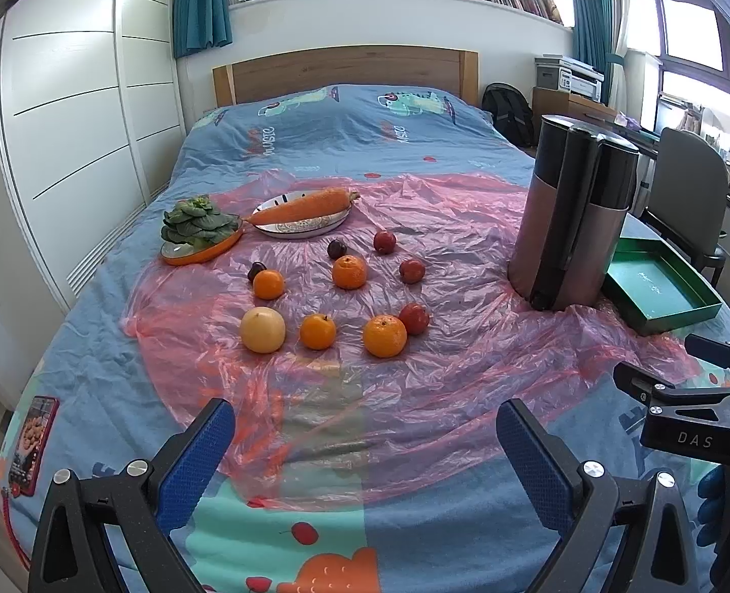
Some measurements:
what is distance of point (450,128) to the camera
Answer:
122.2 cm.
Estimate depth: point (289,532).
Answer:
17.5 cm.
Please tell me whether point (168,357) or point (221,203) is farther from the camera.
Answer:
Point (221,203).
